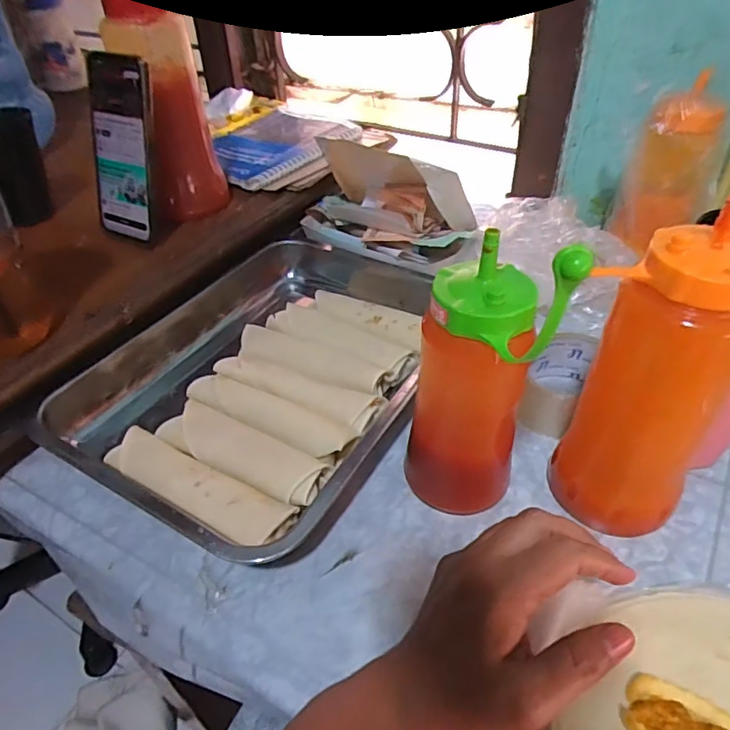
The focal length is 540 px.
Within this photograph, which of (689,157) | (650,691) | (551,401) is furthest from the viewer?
(689,157)

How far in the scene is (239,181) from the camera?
0.616 m

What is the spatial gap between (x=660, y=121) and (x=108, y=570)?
24.36 inches

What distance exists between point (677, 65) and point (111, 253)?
597mm

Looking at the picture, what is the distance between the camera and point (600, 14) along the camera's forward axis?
57.0cm

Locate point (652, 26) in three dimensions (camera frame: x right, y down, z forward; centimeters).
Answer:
(28.8, -33.9, 54.5)

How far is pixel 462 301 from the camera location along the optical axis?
29.7 cm

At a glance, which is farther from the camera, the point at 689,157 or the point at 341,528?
the point at 689,157

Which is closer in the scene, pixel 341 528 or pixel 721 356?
pixel 721 356

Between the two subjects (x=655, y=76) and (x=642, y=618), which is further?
(x=655, y=76)

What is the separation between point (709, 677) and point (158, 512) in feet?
1.101

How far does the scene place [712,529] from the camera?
0.384 meters

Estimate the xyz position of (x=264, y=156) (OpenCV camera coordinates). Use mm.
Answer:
(-123, -255, 664)

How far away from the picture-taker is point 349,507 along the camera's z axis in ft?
1.330

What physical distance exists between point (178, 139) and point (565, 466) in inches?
18.22

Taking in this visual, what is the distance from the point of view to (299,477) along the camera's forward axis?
39.3 centimetres

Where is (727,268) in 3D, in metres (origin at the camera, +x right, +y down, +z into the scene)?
(0.177, -0.047, 0.265)

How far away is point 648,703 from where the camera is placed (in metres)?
0.278

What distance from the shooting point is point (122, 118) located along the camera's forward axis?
19.32 inches

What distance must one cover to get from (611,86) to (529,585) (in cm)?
57.3

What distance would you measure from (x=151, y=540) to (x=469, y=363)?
0.257 metres

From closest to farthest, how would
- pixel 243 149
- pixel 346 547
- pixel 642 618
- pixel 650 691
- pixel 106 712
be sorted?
pixel 650 691, pixel 642 618, pixel 346 547, pixel 243 149, pixel 106 712

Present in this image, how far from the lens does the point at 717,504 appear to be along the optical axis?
399 mm
